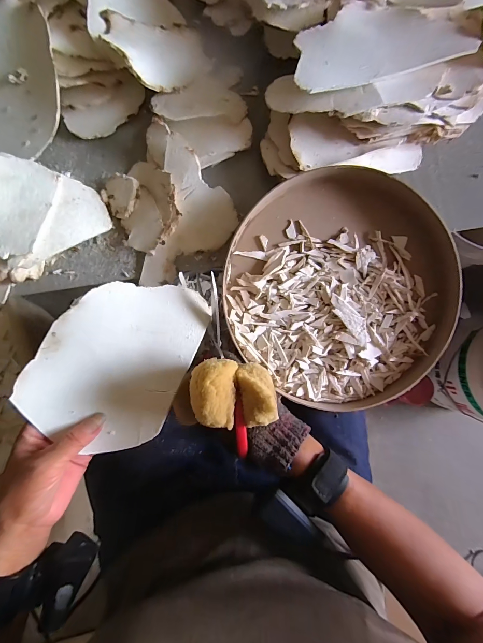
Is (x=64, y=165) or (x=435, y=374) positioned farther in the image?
(x=435, y=374)

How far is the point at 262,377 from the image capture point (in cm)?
27.5

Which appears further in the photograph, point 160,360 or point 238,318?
point 238,318

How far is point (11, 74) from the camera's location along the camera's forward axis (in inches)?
15.24

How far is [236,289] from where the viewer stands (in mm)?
400

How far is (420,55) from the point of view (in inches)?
13.86

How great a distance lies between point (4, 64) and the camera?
0.392 meters

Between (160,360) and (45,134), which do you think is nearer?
(160,360)

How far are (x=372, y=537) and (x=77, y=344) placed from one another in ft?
1.053

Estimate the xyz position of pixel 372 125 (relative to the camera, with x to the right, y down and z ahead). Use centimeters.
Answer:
(16.2, -24.3, 36.7)

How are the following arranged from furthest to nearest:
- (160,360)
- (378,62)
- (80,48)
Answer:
(80,48)
(378,62)
(160,360)

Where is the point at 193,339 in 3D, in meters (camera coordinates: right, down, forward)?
(-0.050, 0.019, 0.308)

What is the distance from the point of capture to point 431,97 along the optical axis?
0.360 metres

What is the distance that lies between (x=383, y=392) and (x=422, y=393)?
1.493ft

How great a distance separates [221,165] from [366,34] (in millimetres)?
226

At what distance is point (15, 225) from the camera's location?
1.197ft

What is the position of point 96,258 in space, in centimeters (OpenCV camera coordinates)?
(-19.9, -8.7, 40.7)

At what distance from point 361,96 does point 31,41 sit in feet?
1.372

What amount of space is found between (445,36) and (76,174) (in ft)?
1.630

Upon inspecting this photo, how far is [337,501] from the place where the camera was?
0.884ft

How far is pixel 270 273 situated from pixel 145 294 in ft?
0.546

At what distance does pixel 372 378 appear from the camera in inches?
16.10

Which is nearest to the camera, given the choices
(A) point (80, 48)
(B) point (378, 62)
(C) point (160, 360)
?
(C) point (160, 360)
